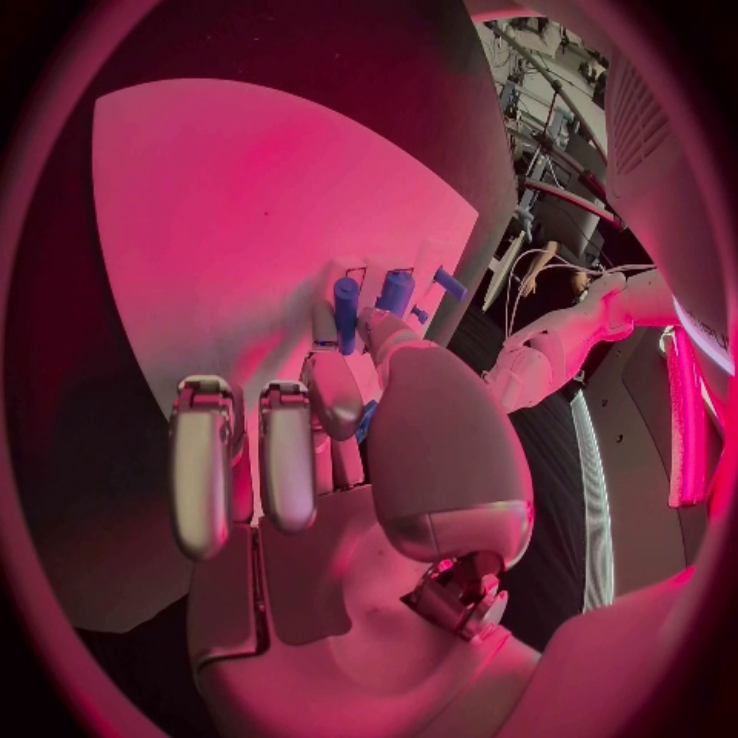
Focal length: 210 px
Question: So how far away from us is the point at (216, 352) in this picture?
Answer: 0.090 m.

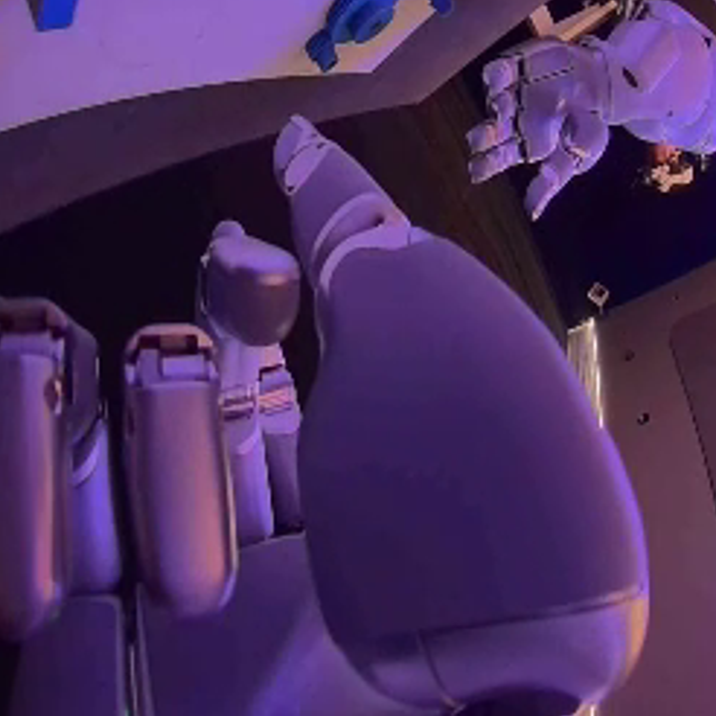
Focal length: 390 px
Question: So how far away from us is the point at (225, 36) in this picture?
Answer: 0.179 m.

